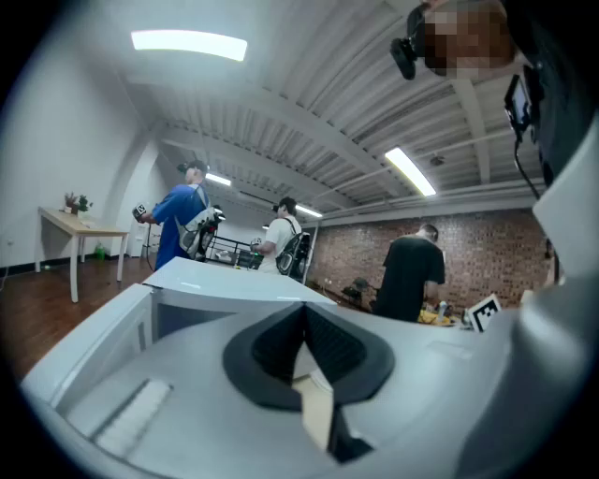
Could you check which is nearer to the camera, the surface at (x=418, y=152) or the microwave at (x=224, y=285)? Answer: The nearer one is the microwave at (x=224, y=285).
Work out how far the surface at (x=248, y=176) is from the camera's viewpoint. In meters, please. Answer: Roughly 3.745 m.
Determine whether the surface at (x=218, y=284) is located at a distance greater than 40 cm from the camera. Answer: No
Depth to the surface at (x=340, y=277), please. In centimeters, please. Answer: The surface at (x=340, y=277) sits about 390.1 cm away.
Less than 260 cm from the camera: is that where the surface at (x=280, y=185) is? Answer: No
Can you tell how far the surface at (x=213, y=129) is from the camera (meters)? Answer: Approximately 2.006 m.
